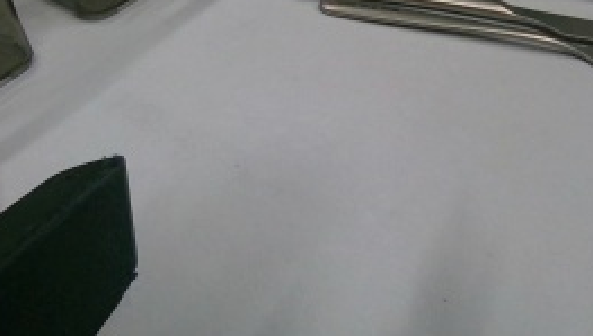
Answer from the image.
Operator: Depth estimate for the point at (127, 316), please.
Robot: 6 in
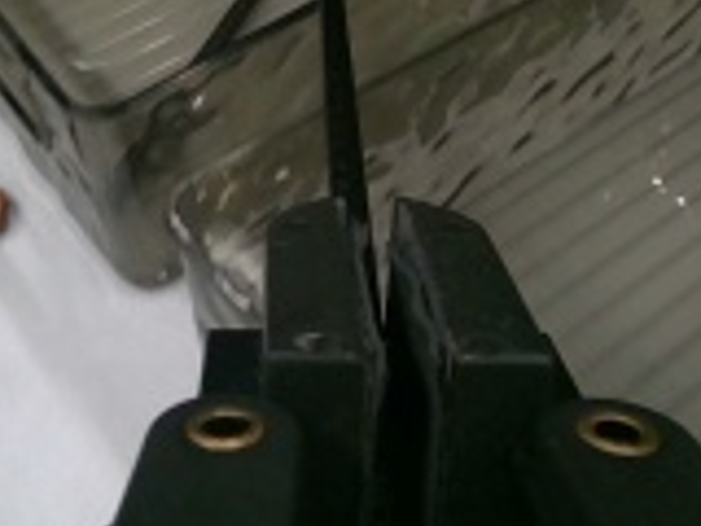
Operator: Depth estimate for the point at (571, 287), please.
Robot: 11 in
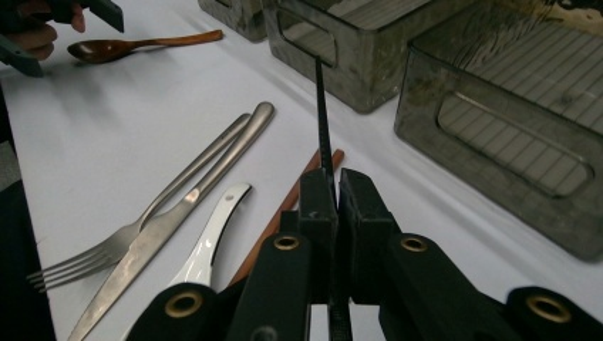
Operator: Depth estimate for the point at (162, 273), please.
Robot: 8 in
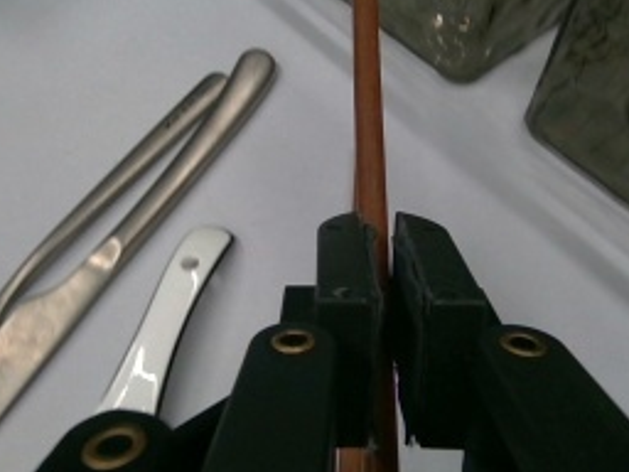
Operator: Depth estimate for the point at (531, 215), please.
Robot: 7 in
